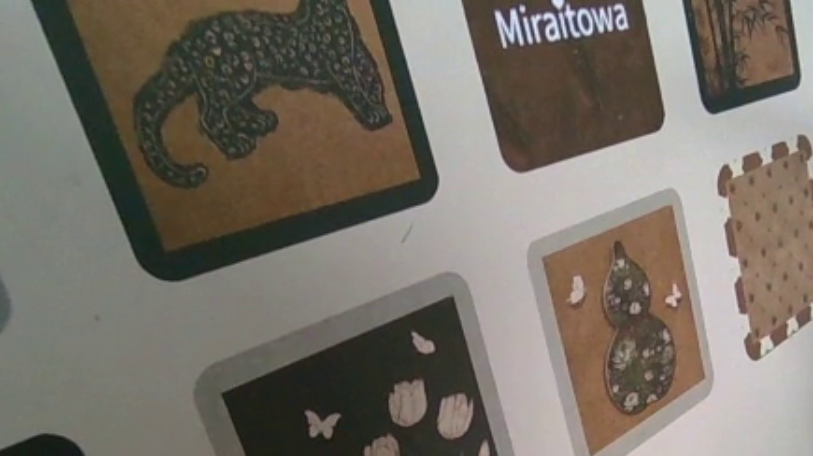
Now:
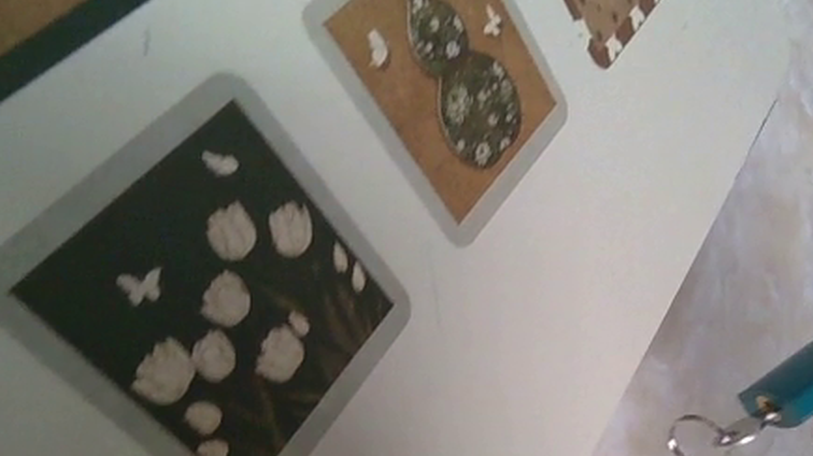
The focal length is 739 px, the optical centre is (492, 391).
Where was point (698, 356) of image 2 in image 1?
hidden
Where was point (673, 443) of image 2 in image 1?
out of view
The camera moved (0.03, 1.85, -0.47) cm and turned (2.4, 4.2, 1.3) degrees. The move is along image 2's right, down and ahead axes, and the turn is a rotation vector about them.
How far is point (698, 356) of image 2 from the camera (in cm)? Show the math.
In image 1: hidden, so can't triangulate
Depth by eye ≈ 33.0 cm
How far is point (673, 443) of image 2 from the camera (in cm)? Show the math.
In image 1: out of view, so can't triangulate
Depth by eye ≈ 31.3 cm
